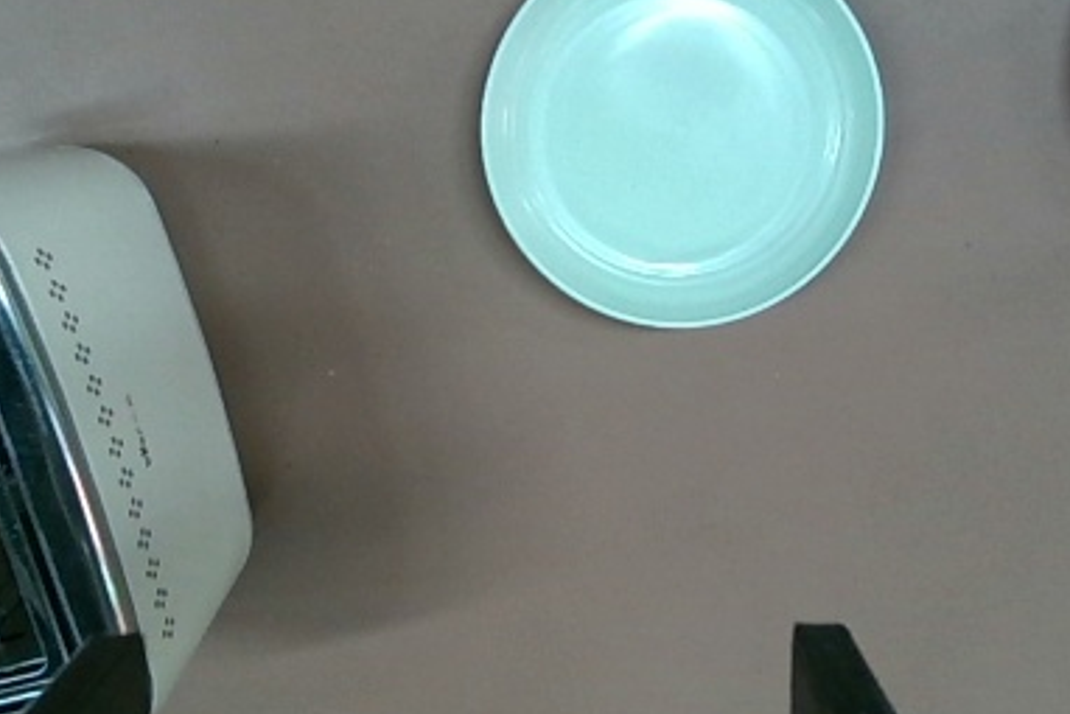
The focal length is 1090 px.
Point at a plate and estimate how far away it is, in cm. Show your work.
Pixel: (684, 110)
Endpoints: (483, 126), (883, 126)
Span in the image = 883 − 483 = 400 px
Actual span ≈ 20.0 cm
Depth = focal length × actual span ÷ span in the image = 1090 × 20.0 ÷ 400 = 54.5 cm
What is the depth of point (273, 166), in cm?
55.8
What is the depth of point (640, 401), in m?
0.580
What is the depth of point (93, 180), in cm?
49.5
